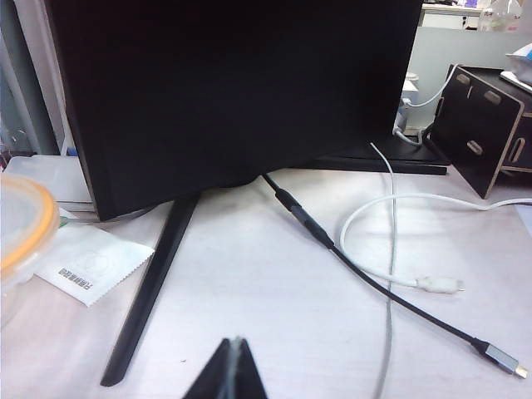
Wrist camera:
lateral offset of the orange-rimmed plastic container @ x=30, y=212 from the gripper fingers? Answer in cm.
My estimate is 15.8 centimeters left.
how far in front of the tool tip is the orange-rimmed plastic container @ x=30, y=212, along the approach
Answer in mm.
Close to 157 millimeters.
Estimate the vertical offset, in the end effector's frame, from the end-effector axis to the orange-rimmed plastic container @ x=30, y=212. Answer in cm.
Move 5.4 centimeters down.
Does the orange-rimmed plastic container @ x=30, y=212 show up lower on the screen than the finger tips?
No.
